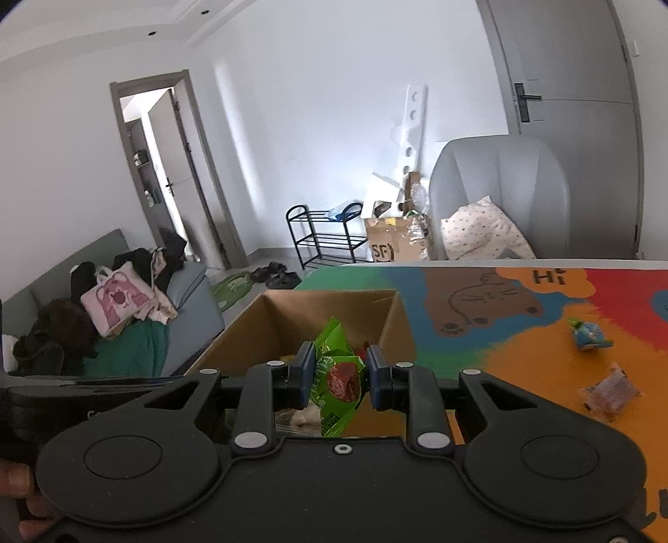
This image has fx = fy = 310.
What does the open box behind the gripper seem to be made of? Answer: It seems to be made of brown cardboard.
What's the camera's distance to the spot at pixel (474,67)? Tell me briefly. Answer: Approximately 136.9 cm.
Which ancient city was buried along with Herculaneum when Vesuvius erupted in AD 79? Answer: Pompeii
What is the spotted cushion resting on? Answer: The grey chair
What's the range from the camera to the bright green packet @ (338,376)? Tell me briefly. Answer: Close to 12.2 cm.
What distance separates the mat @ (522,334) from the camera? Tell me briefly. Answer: Estimated at 31.7 cm.
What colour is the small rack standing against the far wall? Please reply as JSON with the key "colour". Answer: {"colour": "black"}
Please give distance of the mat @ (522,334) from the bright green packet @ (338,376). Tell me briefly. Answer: 28.8 cm
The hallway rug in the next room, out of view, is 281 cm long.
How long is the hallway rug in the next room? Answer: 281 cm
